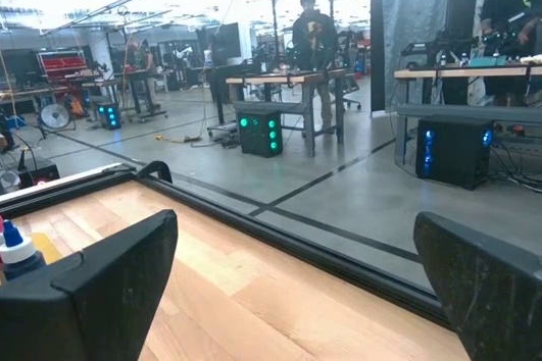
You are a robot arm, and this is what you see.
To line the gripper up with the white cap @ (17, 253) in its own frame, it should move 25.5 centimetres to the left and 12.6 centimetres down.
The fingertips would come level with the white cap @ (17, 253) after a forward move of 17.6 centimetres.
